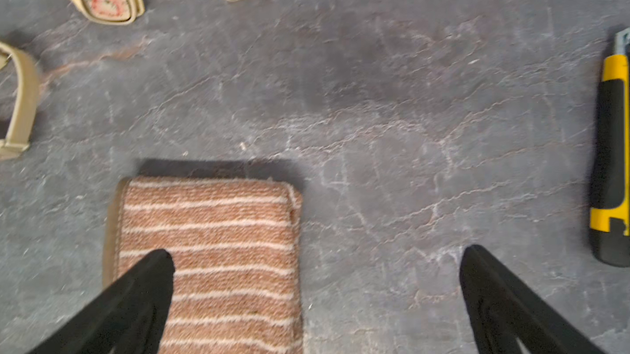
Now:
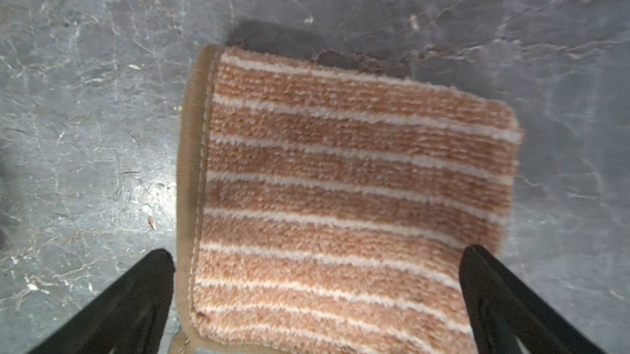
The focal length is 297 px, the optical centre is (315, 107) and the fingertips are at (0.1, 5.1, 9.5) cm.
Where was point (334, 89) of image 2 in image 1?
[192, 191]
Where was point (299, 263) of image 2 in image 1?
[180, 303]
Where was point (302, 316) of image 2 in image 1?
[188, 347]
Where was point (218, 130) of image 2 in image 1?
[127, 226]
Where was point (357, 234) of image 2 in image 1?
[214, 276]
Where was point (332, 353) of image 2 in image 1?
out of view
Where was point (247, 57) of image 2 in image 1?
[145, 181]
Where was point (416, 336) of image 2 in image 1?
[256, 338]
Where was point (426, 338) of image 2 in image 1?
[261, 337]
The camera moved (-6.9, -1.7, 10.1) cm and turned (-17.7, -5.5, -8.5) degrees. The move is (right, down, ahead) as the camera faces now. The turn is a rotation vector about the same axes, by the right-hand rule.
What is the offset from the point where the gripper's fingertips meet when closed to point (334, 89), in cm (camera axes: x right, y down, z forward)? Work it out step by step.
Match in image 1: (192, 191)
Lens distortion: small
Corrected for the turn = (192, 191) rotated by (17.7, 5.5, 8.5) degrees = (224, 80)
Shift in x = 224 − 334 = -110 px
Pixels from centre = 224 − 315 = -91 px
Depth = (focal length × move right − pixels from centre × move ahead) / shift = (297 × (-6.9) − (-91) × 10.1) / (-110) = (-2049.3 − (-919.1)) / (-110) = -1130.2 / (-110) = 10.3 cm
Right of the camera = (x − centre x) × depth / focal length = (334 − 315) × 10.3 / 297 = 0.7 cm
Down from the camera = (y − centre y) × depth / focal length = (89 − 107) × 10.3 / 297 = -0.6 cm
From the fingertips = (right, down, depth) − fingertips = (0.7, -0.6, 10.3) − (0.1, 5.1, 9.5) = (0.6, -5.7, 0.8) cm
Between the fingers? no
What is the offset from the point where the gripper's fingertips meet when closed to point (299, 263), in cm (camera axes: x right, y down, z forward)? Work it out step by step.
Match in image 1: (180, 303)
Lens distortion: small, but non-square pixels can throw off triangulation
Depth by eye ≈ 10.8 cm
Right of the camera ≈ -0.6 cm
Down from the camera ≈ 5.3 cm
From the fingertips = (right, down, depth) − fingertips = (-0.6, 5.3, 10.8) − (0.1, 5.1, 9.5) = (-0.7, 0.2, 1.3) cm
Between the fingers? maybe
